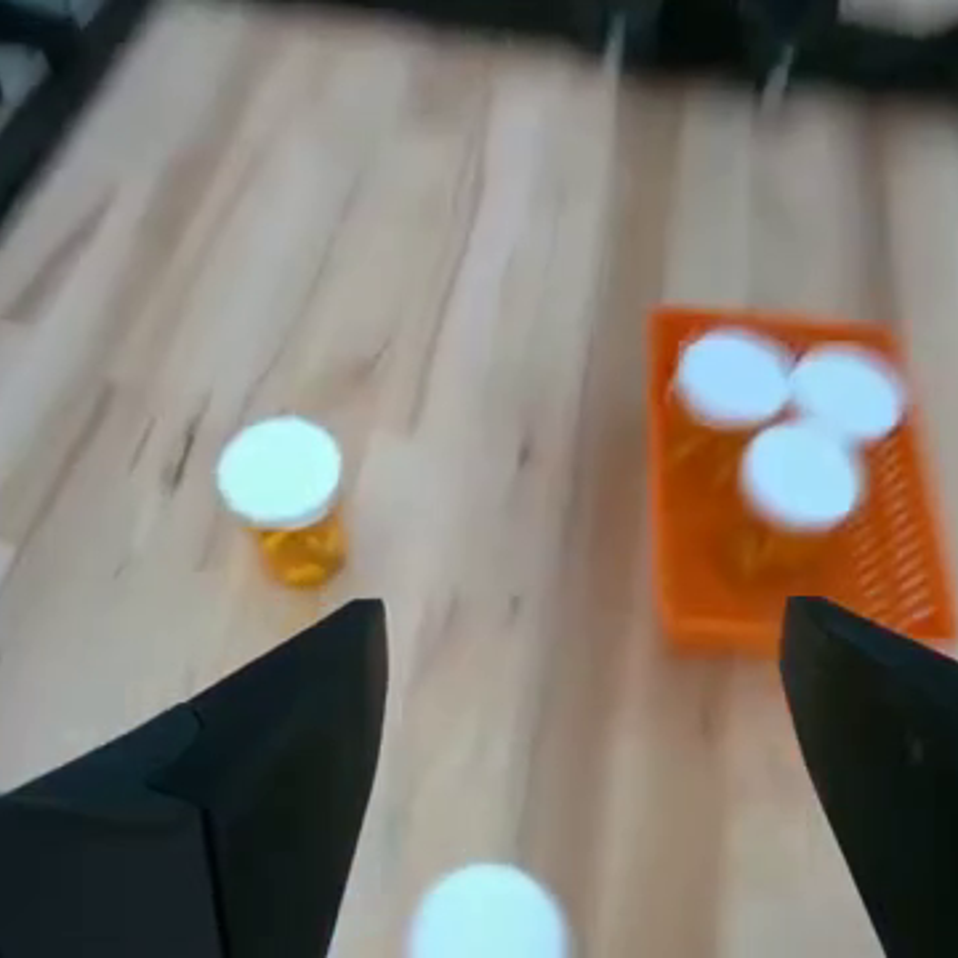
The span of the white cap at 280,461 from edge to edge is 1.8 inches.
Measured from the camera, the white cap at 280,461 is 12.6 inches away.
